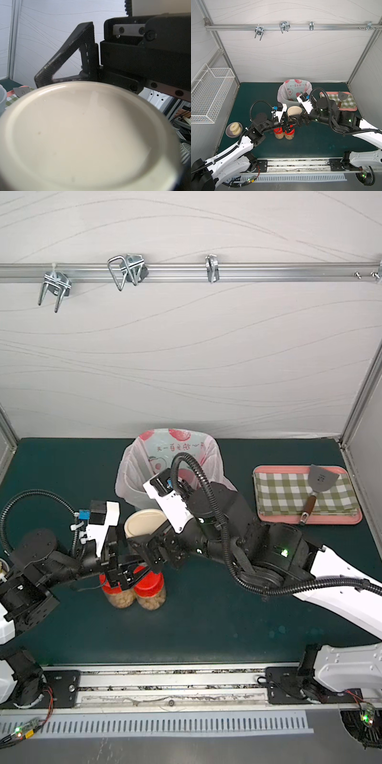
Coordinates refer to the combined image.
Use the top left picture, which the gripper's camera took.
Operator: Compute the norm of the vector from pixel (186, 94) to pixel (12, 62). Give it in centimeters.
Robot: 92
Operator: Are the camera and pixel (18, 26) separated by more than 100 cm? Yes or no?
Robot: no
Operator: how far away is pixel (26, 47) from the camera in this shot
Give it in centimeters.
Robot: 70
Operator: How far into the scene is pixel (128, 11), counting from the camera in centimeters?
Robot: 11
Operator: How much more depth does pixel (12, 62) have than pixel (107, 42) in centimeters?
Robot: 61
